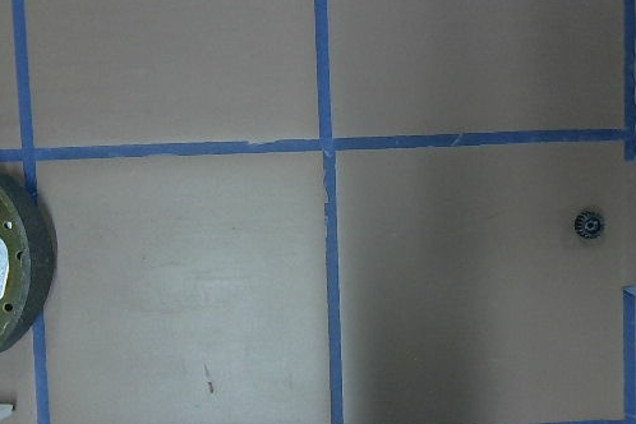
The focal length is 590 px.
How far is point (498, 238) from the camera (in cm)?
48.0
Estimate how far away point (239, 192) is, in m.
0.478
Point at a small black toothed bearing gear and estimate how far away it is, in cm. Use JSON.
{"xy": [590, 224], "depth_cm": 47.8}
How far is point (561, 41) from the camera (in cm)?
47.0
